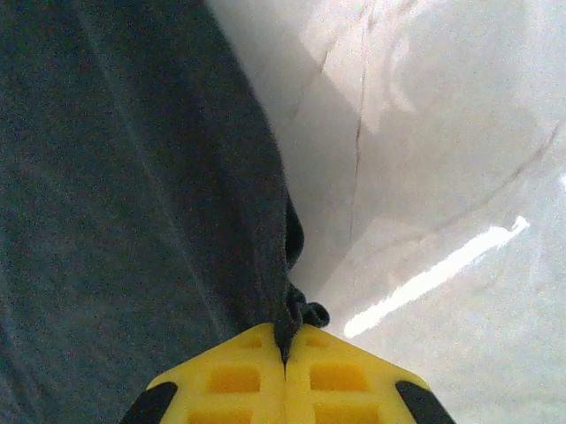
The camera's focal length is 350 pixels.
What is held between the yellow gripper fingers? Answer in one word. Fabric
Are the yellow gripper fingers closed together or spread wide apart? Closed together
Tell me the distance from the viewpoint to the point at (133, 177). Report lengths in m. 0.170 m.
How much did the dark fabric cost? The photo doesn't show what the fabric cost, so I can't tell.
